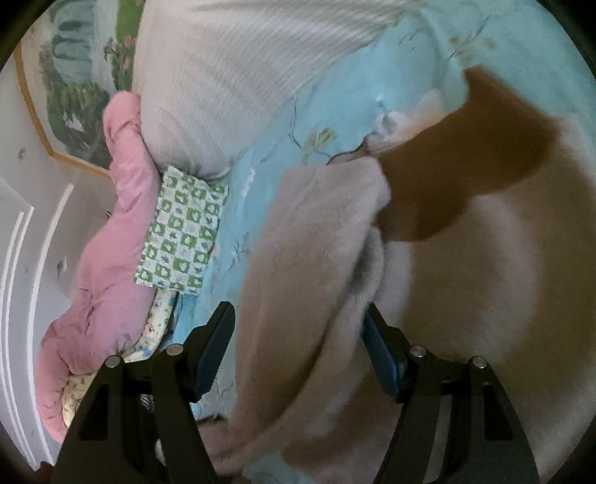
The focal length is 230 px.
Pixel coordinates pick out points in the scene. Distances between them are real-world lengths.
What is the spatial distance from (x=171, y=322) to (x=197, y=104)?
2.088ft

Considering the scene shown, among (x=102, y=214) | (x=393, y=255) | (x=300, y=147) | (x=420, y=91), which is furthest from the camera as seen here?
(x=102, y=214)

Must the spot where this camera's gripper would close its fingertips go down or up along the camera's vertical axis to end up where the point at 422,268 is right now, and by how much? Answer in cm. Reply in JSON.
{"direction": "up", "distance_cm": 2.3}

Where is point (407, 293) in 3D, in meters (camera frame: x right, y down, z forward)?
(0.067, 0.029, 0.121)

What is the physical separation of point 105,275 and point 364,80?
753mm

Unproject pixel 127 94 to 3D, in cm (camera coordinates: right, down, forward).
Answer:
(-53.9, -48.7, 46.4)

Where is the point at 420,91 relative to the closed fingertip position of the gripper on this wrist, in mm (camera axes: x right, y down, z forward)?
(123, -188, 33)

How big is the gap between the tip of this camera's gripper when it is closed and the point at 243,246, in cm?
30.3

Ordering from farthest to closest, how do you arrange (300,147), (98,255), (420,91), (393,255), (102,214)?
(102,214) → (98,255) → (300,147) → (420,91) → (393,255)

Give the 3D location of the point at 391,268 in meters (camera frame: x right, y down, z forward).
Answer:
(0.061, 0.015, 0.134)

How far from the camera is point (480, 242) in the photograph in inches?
3.63

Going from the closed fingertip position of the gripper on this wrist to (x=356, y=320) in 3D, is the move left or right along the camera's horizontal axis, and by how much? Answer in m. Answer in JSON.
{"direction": "right", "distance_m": 0.030}

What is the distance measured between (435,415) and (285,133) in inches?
15.54

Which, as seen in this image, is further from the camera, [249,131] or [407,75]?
[249,131]

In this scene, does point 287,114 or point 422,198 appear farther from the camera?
point 287,114

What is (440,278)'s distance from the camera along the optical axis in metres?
0.108

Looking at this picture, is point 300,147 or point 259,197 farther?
point 259,197

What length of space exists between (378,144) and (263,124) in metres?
0.340

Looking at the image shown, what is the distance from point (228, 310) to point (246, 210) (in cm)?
35.2

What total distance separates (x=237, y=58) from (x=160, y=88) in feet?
0.672

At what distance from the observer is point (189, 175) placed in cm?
63.6

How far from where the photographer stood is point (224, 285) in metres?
0.460

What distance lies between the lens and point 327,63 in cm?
28.9

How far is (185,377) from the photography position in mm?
65

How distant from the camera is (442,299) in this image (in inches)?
4.06

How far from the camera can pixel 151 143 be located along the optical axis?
51.2 cm

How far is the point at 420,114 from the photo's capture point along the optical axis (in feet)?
0.538
